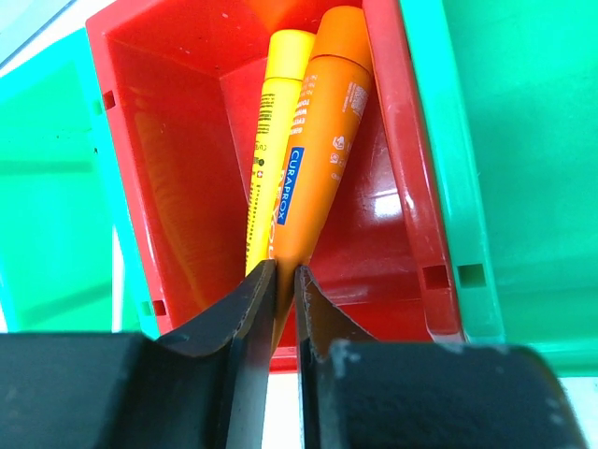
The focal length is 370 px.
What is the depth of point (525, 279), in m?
0.162
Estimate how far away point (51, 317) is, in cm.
20.9
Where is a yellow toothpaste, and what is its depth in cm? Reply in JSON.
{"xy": [291, 46], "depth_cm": 15.7}
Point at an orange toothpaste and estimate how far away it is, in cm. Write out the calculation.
Pixel: (337, 81)
Edge pixels: (283, 166), (339, 182)
Span in the image = √((339 - 283)² + (182 - 166)²) = 58 px
Actual span ≈ 2.3 cm
Distance = focal length × actual span / span in the image = 370 × 2.3 / 58 = 14.7 cm
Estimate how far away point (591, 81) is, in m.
0.143
